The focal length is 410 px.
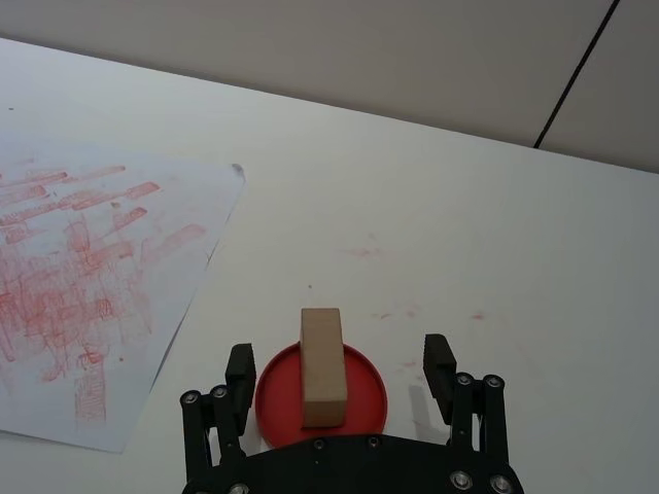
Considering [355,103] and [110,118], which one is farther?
[355,103]

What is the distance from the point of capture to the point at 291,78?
0.40 m

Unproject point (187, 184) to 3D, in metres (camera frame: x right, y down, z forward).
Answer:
(-0.108, -0.047, 0.303)

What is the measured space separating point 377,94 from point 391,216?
15.7 cm

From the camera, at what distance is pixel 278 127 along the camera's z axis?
1.192ft

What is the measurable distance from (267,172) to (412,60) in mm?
179

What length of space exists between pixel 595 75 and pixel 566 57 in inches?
1.33

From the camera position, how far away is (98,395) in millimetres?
205

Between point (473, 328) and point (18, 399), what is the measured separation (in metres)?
0.26

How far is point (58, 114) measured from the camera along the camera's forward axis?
330mm

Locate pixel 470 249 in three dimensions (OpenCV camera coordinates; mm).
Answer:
(104, 2, 302)

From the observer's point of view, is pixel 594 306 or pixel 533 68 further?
pixel 533 68

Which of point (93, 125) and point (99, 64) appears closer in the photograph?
point (93, 125)

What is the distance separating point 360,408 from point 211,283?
0.393 ft

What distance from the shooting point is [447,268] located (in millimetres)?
290

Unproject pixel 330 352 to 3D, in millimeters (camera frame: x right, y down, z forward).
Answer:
(-1, 50, 190)

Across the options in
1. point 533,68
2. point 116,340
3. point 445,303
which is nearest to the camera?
point 116,340

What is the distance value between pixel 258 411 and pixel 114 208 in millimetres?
180

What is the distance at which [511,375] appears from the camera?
248 millimetres

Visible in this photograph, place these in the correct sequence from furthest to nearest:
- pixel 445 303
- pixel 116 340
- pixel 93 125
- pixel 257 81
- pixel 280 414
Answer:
pixel 257 81 → pixel 93 125 → pixel 445 303 → pixel 116 340 → pixel 280 414

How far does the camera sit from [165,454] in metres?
0.19

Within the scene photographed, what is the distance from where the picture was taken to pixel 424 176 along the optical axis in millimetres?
347

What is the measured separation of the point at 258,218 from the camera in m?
0.29
